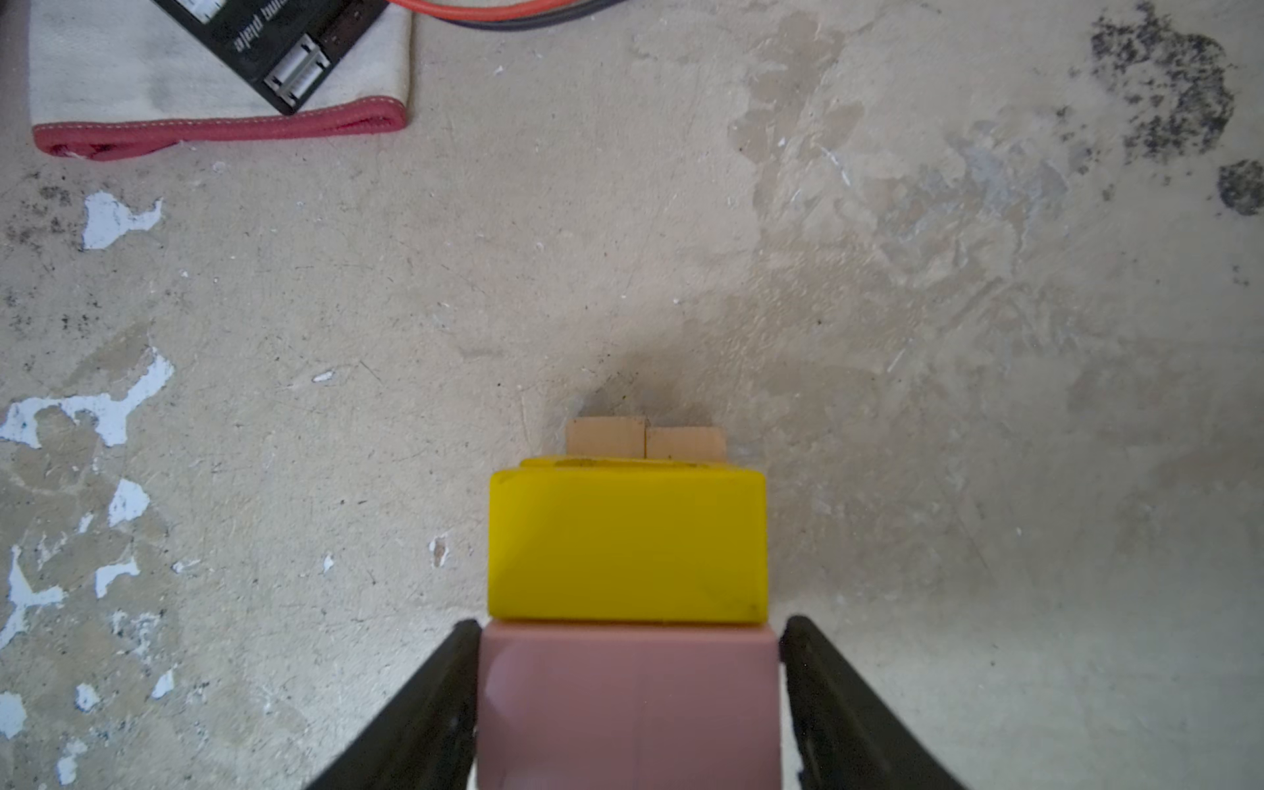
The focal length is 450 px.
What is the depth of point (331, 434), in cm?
15.5
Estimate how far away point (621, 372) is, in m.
0.154
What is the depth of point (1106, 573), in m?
0.143
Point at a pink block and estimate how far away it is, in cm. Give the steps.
Position in the image: (607, 706)
Endpoints: (478, 705), (778, 705)
Apparent size = 778 - 478 = 300 px
Real size ~ 5.6 cm
Depth = focal length * real size / apparent size = 450 * 5.6 / 300 = 8.4 cm
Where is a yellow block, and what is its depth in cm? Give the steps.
Position in the image: (621, 538)
Endpoints: (489, 537), (766, 542)
Apparent size = sqrt((766 - 489)**2 + (542 - 537)**2) = 277 px
Real size ~ 5.8 cm
Depth = focal length * real size / apparent size = 450 * 5.8 / 277 = 9.4 cm
